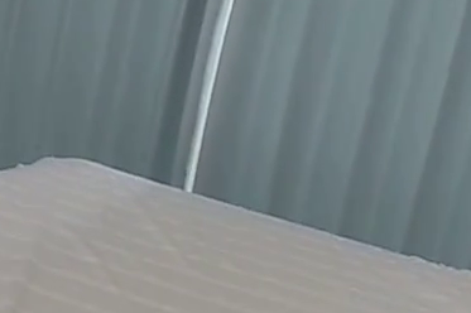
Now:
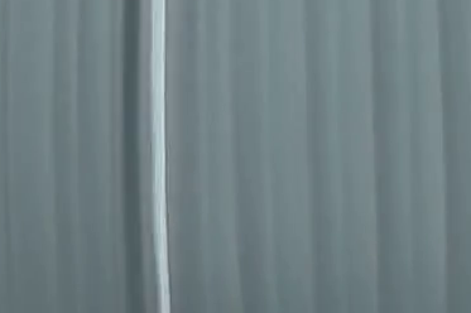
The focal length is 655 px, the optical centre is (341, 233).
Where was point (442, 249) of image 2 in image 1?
out of view
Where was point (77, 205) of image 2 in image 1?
[133, 30]
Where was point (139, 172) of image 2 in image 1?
[204, 12]
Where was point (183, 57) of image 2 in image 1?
out of view
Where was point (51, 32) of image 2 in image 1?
out of view
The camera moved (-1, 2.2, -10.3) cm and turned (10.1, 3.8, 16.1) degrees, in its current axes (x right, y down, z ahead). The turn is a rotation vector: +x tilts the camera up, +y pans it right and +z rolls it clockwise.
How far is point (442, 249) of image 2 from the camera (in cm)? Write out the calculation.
In image 1: out of view, so can't triangulate
Estimated depth ≈ 191.3 cm
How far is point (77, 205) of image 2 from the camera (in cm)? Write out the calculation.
In image 1: (133, 30)
Lens distortion: too large to triangulate
Estimated depth ≈ 189.2 cm
